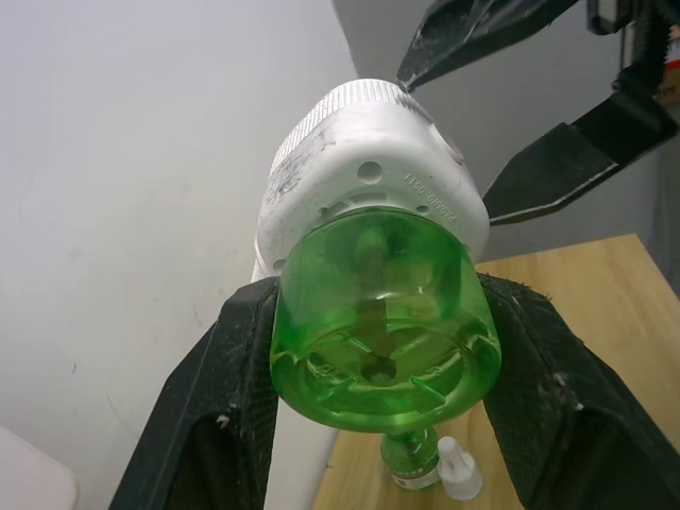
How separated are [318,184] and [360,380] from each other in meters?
0.04

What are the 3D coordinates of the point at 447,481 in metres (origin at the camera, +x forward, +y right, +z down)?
(0.275, 0.070, 0.151)

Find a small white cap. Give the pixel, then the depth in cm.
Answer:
(460, 474), 27.2 cm

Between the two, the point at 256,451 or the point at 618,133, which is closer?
the point at 256,451

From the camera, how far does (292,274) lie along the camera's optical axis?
0.08m

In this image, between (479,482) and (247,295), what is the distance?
26.9cm

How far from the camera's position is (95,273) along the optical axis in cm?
28.6

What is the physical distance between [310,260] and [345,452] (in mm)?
317

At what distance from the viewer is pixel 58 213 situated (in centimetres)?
27.5

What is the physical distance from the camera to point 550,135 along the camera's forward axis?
0.14 metres

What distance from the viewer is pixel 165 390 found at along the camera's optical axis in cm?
6.2

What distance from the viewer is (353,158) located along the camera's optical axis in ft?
0.28

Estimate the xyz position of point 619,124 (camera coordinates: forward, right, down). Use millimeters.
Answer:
(136, 91, -42)

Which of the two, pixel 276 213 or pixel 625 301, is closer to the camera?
pixel 276 213

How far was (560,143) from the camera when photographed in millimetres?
140

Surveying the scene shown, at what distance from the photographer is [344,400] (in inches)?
3.08

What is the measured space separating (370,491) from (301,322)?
291 millimetres

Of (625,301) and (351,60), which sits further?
(351,60)
